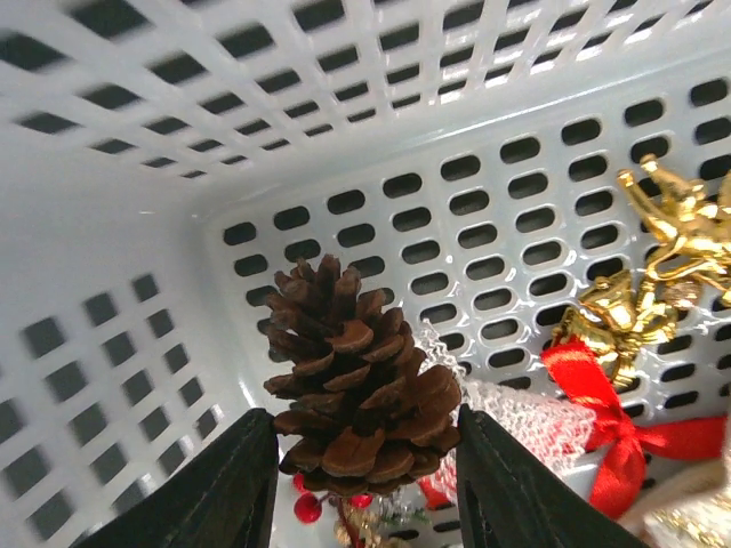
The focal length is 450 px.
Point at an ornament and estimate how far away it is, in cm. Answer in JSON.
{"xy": [637, 320], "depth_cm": 12.3}
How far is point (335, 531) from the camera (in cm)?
14.7
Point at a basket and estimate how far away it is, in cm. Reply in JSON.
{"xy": [194, 145], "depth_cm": 8.5}
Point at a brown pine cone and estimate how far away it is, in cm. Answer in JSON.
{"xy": [371, 421], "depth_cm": 8.9}
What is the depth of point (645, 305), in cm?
12.1
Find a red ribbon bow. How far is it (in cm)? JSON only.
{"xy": [687, 440], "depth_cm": 13.1}
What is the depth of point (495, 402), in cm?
12.6
